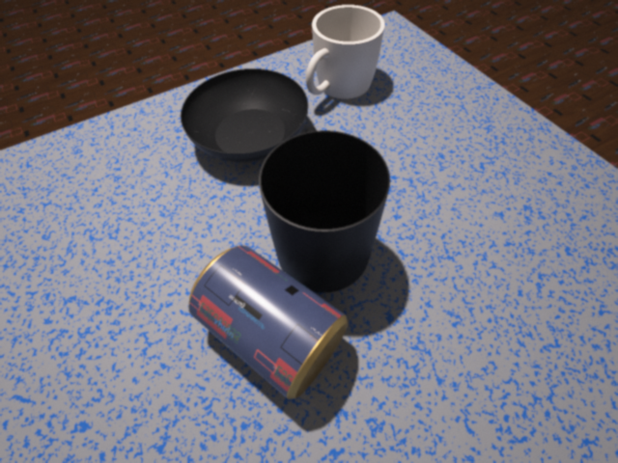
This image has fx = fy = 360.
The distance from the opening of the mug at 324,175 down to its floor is 111 millimetres.
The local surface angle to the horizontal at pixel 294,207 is 88°.
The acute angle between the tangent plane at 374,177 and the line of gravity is 1°.
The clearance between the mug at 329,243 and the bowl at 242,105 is 35 millimetres.
